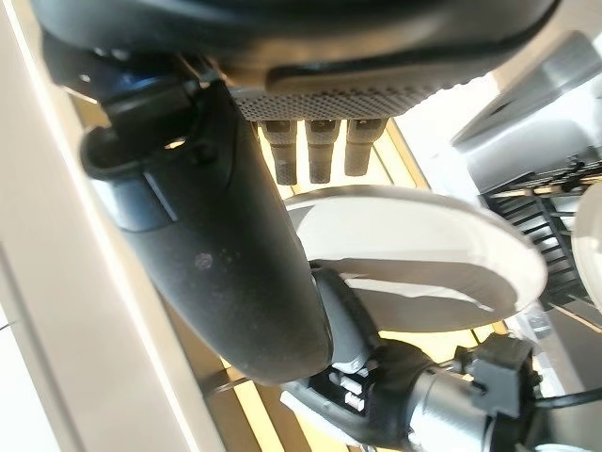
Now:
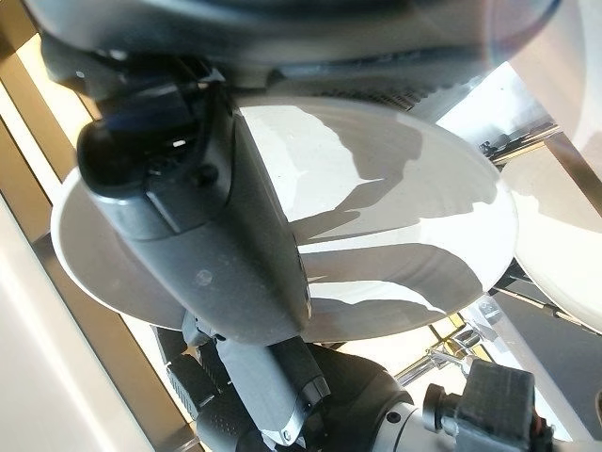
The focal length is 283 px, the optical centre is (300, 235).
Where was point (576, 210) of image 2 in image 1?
out of view
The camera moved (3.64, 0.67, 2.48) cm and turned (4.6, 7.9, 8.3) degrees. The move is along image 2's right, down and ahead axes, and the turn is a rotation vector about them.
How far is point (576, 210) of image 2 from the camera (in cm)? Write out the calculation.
Match in image 1: out of view, so can't triangulate
Estimated depth ≈ 28.2 cm
